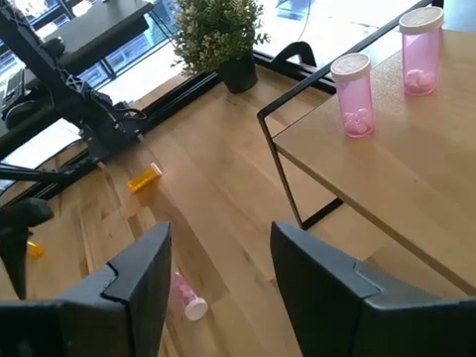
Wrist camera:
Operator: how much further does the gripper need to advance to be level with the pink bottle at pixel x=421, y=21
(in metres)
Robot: 0.156m
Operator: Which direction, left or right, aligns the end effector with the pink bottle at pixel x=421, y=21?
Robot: right
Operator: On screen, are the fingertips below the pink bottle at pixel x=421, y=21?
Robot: yes
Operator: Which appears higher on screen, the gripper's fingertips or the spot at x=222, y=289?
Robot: the gripper's fingertips
